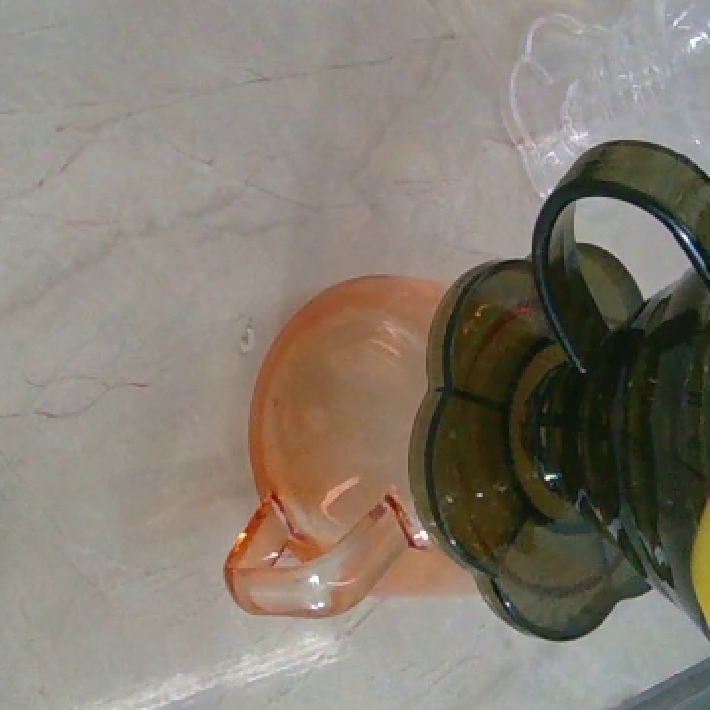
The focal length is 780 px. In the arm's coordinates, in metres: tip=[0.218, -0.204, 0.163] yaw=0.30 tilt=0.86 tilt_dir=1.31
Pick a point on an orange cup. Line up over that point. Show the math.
Orange cup: pixel (342, 442)
Going straight down, the gripper lands at: (25, 483)
Error right in the image ≈ 0.103 m
Error up in the image ≈ 0.010 m
Image right, in the arm's axes = (cos(yaw), sin(yaw)) = (cos(0.30), sin(0.30)) = (0.955, 0.296)
Image up, in the arm's axes = (-sin(yaw), cos(yaw)) = (-0.296, 0.955)
Move = error right · image right + error up · image up = 0.103 · (0.955, 0.296) + 0.010 · (-0.296, 0.955) = (0.095, 0.040) m
New position = tip + move = (0.218, -0.204) + (0.095, 0.040) = (0.313, -0.164) m
Length of the move = √(0.095² + 0.040²) = 0.103 m
Lined up before the move (within 0.02 m)? 0.103 ≥ 0.02, so no
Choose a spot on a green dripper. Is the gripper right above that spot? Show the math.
Green dripper: pixel (707, 401)
Going straight down, the gripper lands at: (25, 483)
Error right in the image ≈ 0.061 m
Error up in the image ≈ 0.017 m
Image right, in the arm's axes = (cos(yaw), sin(yaw)) = (cos(0.30), sin(0.30)) = (0.955, 0.296)
Image up, in the arm's axes = (-sin(yaw), cos(yaw)) = (-0.296, 0.955)
Move = error right · image right + error up · image up = 0.061 · (0.955, 0.296) + 0.017 · (-0.296, 0.955) = (0.053, 0.034) m
New position = tip + move = (0.218, -0.204) + (0.053, 0.034) = (0.271, -0.170) m
Length of the move = √(0.053² + 0.034²) = 0.063 m
Lined up (within 0.02 m)? 0.063 ≥ 0.02, so no
